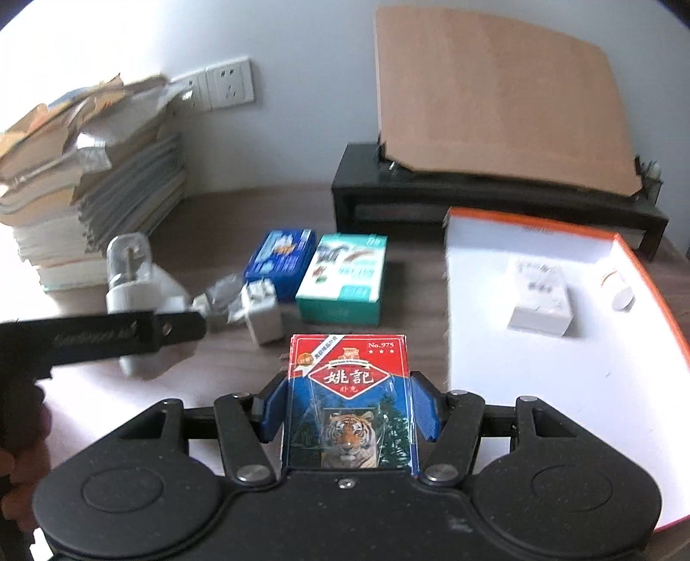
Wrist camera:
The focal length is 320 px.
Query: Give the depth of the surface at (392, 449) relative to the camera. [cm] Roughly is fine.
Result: 11 centimeters.
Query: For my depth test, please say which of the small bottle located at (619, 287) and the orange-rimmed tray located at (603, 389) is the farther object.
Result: The small bottle.
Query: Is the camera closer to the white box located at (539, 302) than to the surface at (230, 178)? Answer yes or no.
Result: Yes.
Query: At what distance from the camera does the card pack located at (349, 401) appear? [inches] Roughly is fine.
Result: 5 inches.
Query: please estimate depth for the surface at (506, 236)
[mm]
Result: 335 millimeters.
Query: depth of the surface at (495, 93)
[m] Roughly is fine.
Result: 0.32 meters.
